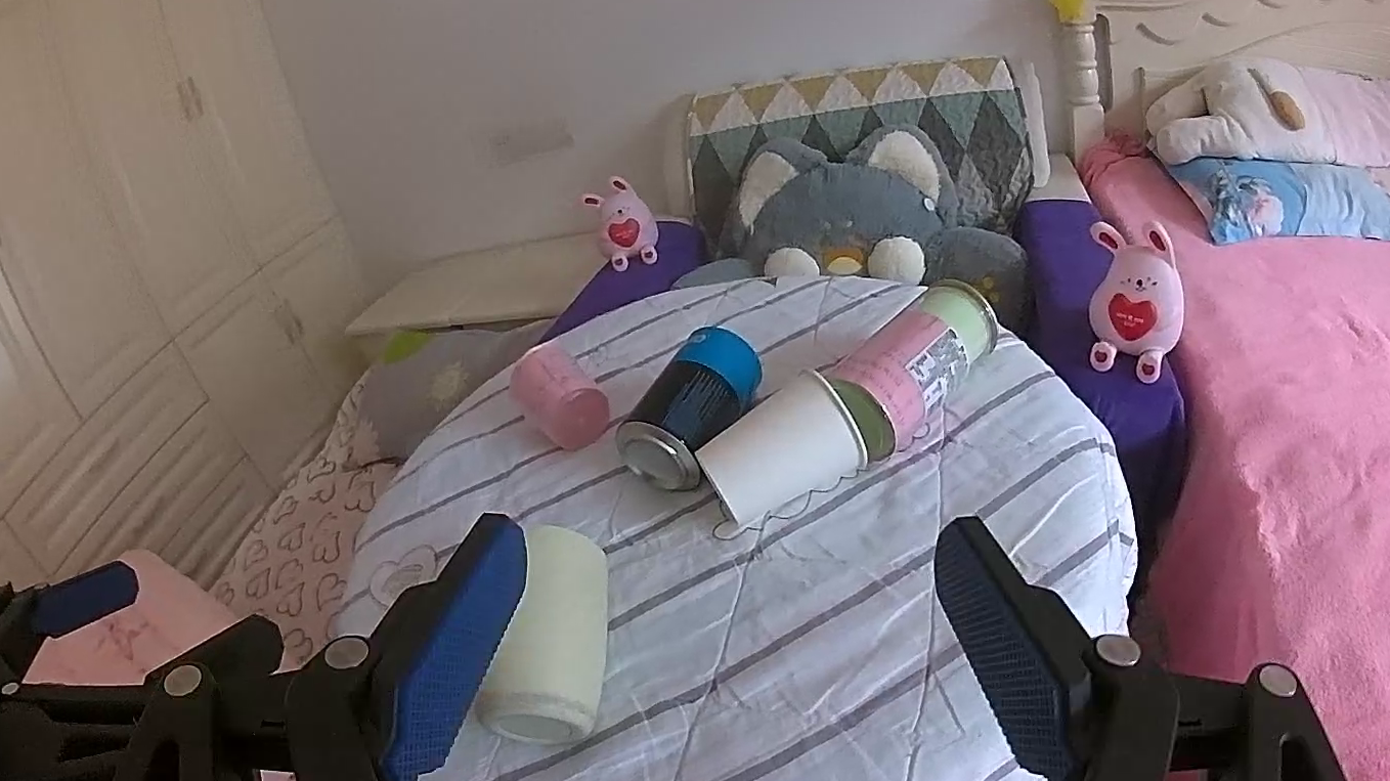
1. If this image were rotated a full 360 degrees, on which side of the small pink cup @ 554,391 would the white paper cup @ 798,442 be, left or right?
right
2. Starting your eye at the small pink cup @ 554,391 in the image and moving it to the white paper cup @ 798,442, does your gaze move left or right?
right
